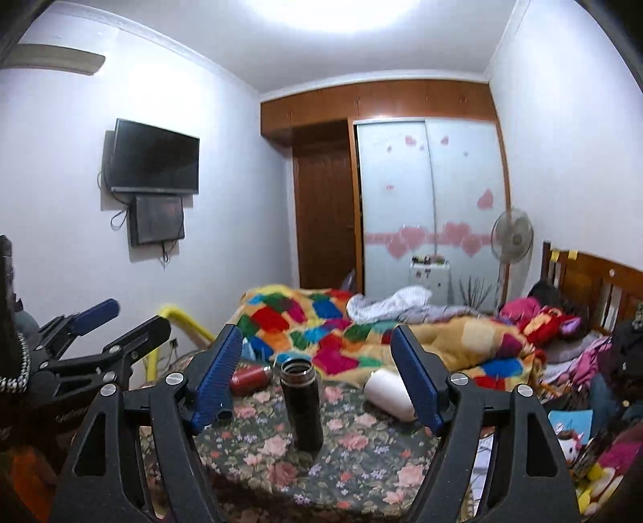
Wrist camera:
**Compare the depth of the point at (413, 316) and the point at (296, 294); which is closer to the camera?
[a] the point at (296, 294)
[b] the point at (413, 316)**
[b] the point at (413, 316)

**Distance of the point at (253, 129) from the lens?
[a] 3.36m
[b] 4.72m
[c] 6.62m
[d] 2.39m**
[d] 2.39m

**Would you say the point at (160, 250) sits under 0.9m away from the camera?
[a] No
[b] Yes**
[a] No

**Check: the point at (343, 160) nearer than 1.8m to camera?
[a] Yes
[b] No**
[b] No

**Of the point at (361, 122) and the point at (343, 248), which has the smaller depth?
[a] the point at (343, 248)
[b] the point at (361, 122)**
[b] the point at (361, 122)

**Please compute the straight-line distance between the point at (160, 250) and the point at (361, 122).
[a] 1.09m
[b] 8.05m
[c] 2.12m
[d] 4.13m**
[c] 2.12m

